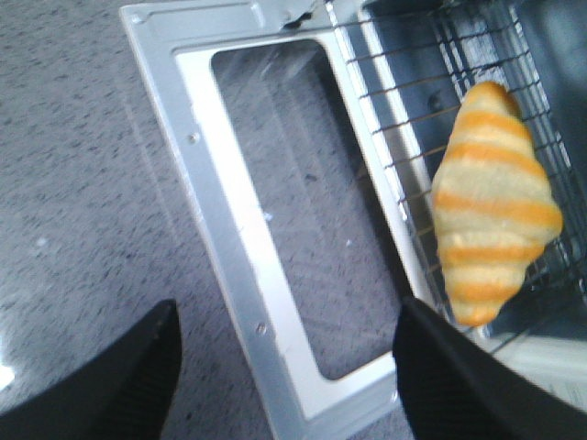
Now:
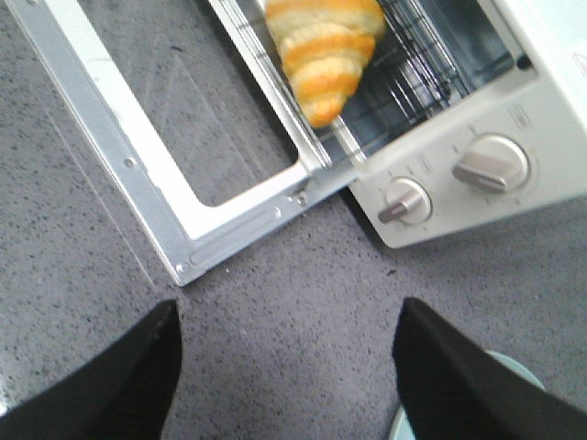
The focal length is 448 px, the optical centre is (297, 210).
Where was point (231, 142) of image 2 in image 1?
[348, 286]
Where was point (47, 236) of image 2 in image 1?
hidden
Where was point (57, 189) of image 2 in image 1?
hidden
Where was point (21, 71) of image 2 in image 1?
[161, 195]
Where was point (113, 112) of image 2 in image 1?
[255, 271]
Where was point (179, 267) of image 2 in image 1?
out of view
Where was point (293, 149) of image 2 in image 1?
[405, 298]
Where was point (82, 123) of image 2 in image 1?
[224, 284]
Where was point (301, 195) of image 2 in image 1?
hidden
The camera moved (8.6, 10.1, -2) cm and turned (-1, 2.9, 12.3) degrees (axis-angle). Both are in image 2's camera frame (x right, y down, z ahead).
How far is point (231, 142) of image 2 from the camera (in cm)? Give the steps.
Same point in image 1: (348, 286)
Lens distortion: small
With the camera's turn undone = (348, 286) rotated by (1, -2.9, -12.3) degrees = (339, 268)
Disparity in y = 268 − 142 = 126 px
Pixels from centre = 268 − 210 = 58 px
Depth = (focal length × move down − pixels from centre × move ahead) / disparity = (448 × 10.1 − 58 × (-2)) / 126 = (4524.8 − (-116)) / 126 = 4640.8 / 126 = 36.8 cm
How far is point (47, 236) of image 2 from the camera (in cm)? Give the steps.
Same point in image 1: hidden, so can't triangulate
Depth ≈ 28.7 cm
